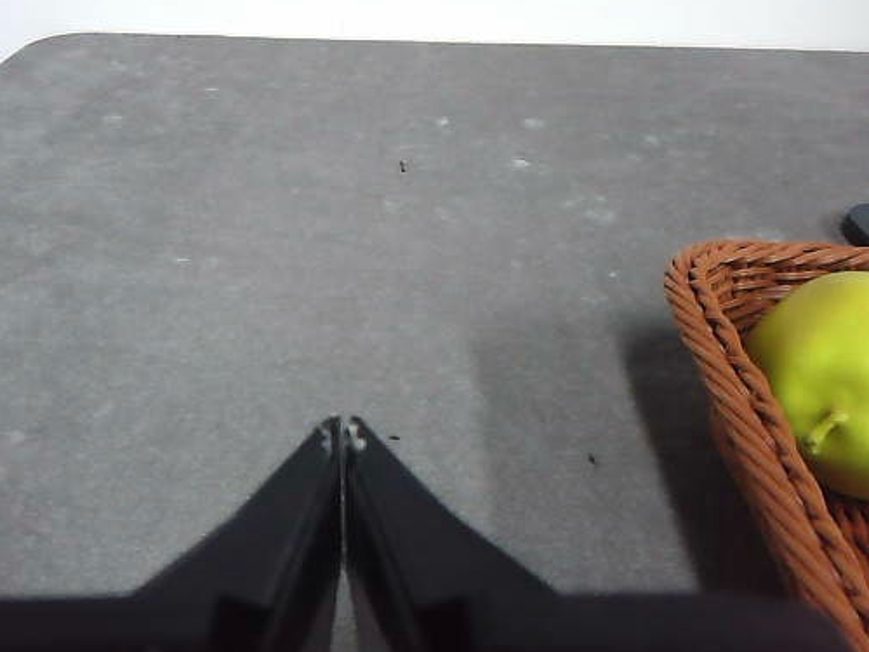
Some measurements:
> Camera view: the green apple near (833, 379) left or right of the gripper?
right
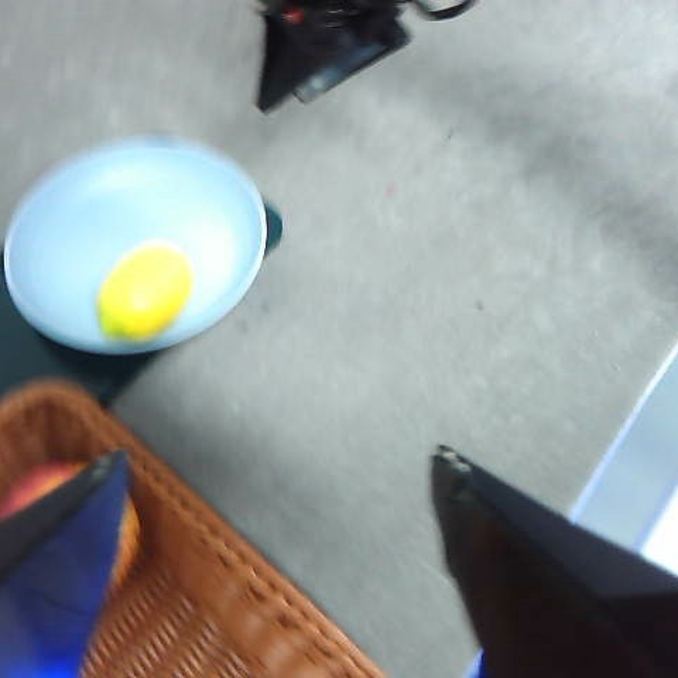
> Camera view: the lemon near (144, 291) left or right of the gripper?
left
